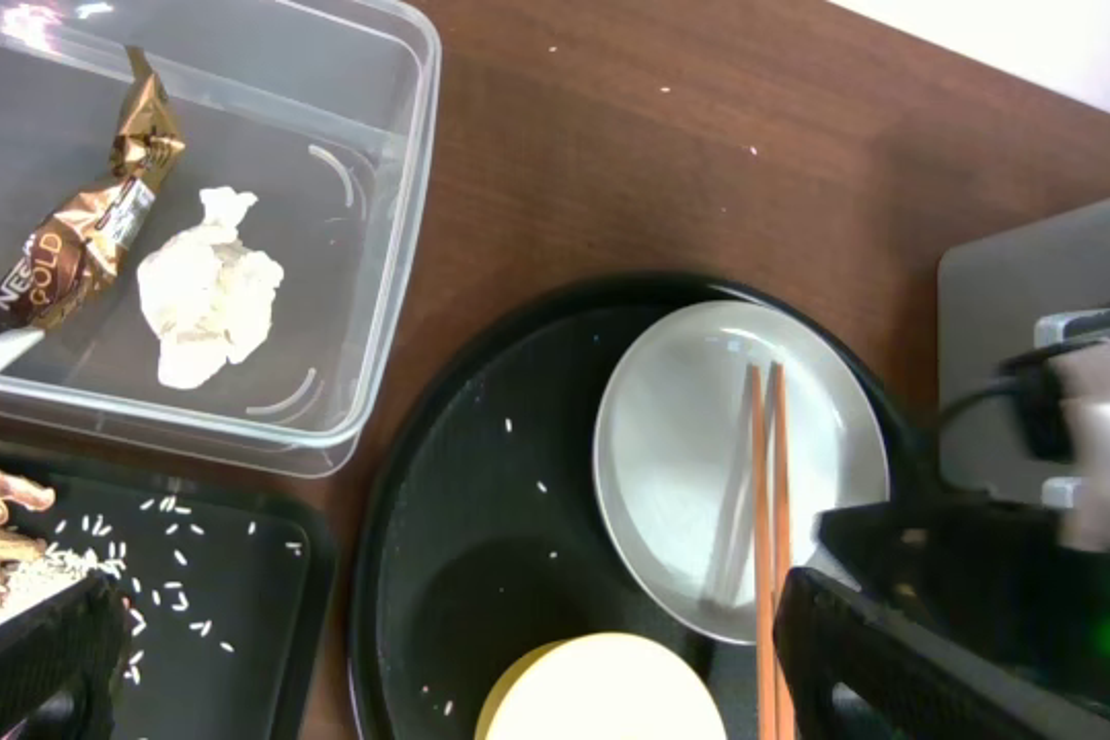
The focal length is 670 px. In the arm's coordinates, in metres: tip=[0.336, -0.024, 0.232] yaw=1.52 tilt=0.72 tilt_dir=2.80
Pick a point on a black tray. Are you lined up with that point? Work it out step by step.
Black tray: at (490, 572)
Spot straight below the gripper: (332, 550)
Offset right in the image ≈ 0.080 m
Offset up in the image ≈ -0.011 m
Image right, in the arm's axes = (cos(yaw), sin(yaw)) = (cos(1.52), sin(1.52)) = (0.051, 0.999)
Image up, in the arm's axes = (-sin(yaw), cos(yaw)) = (-0.999, 0.051)
Move = offset right × image right + offset up × image up = 0.080 × (0.051, 0.999) + (-0.011) × (-0.999, 0.051) = (0.015, 0.079) m
New position = tip + move = (0.336, -0.024) + (0.015, 0.079) = (0.351, 0.055) m
Length of the move = √(0.015² + 0.079²) = 0.080 m
Lined up (within 0.02 m)? 0.080 ≥ 0.02, so no
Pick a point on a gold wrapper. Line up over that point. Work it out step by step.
Gold wrapper: at (79, 243)
Spot straight below the gripper: (332, 550)
Offset right in the image ≈ -0.120 m
Offset up in the image ≈ 0.131 m
Image right, in the arm's axes = (cos(yaw), sin(yaw)) = (cos(1.52), sin(1.52)) = (0.051, 0.999)
Image up, in the arm's axes = (-sin(yaw), cos(yaw)) = (-0.999, 0.051)
Move = offset right × image right + offset up × image up = -0.120 × (0.051, 0.999) + 0.131 × (-0.999, 0.051) = (-0.137, -0.113) m
New position = tip + move = (0.336, -0.024) + (-0.137, -0.113) = (0.199, -0.137) m
Length of the move = √((-0.137)² + (-0.113)²) = 0.178 m
Lined up before moving (within 0.02 m)? 0.178 ≥ 0.02, so no
